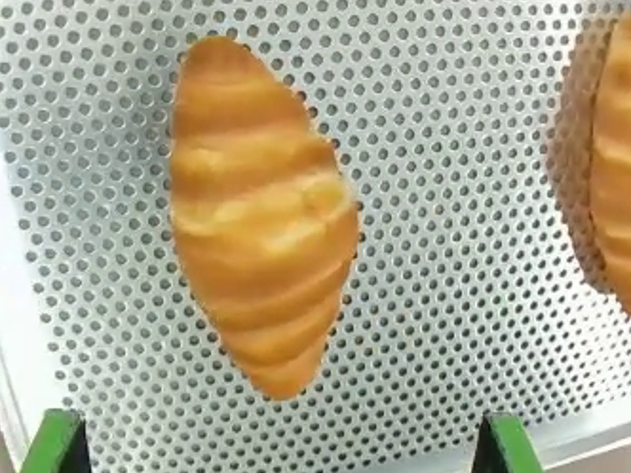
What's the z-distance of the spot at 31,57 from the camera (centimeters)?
24.2 centimeters.
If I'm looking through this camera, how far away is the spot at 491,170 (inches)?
11.7 inches.
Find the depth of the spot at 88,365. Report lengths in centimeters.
28.5 centimeters.
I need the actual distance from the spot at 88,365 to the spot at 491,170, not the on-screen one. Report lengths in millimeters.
197 millimeters.
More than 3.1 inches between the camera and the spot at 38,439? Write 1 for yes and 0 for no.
1
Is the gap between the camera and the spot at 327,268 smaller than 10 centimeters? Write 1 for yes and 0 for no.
0
